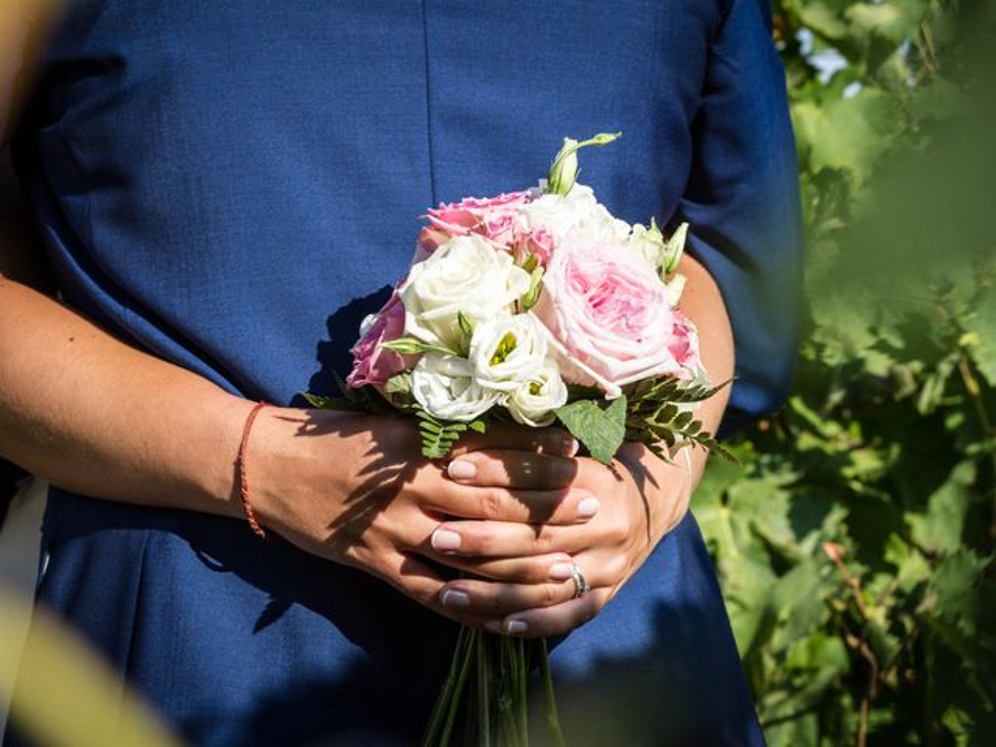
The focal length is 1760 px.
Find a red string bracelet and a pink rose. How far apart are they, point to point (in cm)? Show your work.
Red string bracelet: at (243, 472), depth ≈ 78.1 cm
Pink rose: at (609, 316), depth ≈ 73.8 cm
Gap across the image ≈ 17.4 cm
Depth gap = 78.1 − 73.8 = 4.3 cm
Distance = √(gap across the image² + depth gap²) = √(17.4² + 4.3²) = 17.9 cm
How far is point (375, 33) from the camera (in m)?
0.824
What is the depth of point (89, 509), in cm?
83.9
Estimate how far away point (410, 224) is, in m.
0.828
